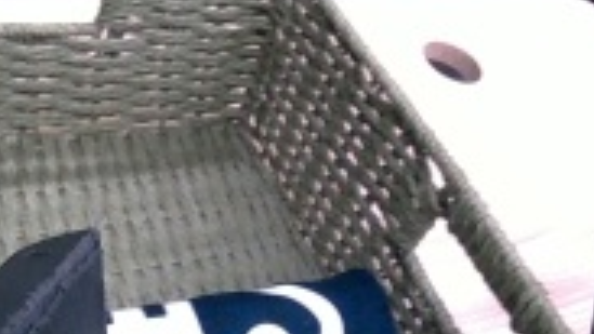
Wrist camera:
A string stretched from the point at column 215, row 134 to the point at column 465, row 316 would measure 17.1 cm.
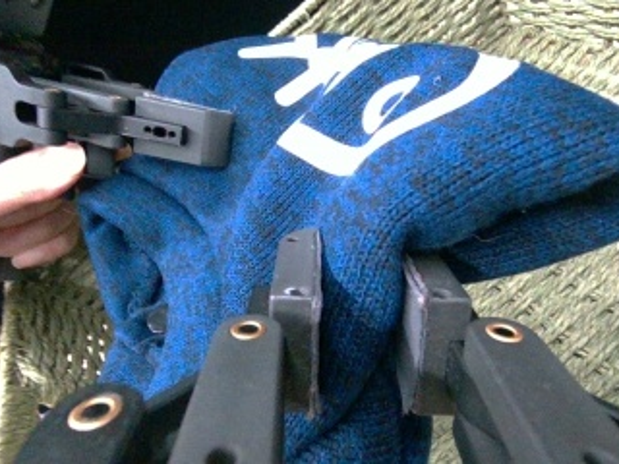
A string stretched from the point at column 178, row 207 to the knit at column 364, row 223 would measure 12.7 cm.
